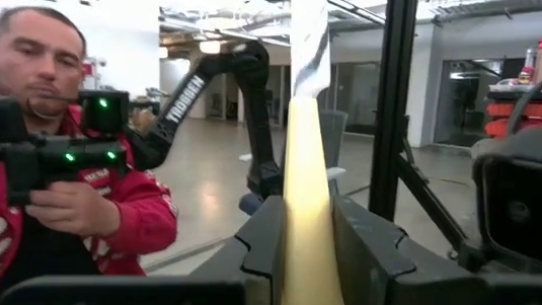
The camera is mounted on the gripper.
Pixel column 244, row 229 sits 7.9 centimeters from the camera.
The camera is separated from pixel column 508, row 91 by 207.4 centimeters.
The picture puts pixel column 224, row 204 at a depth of 327.8 centimeters.
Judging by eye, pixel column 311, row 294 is 7.7 centimeters from the camera.
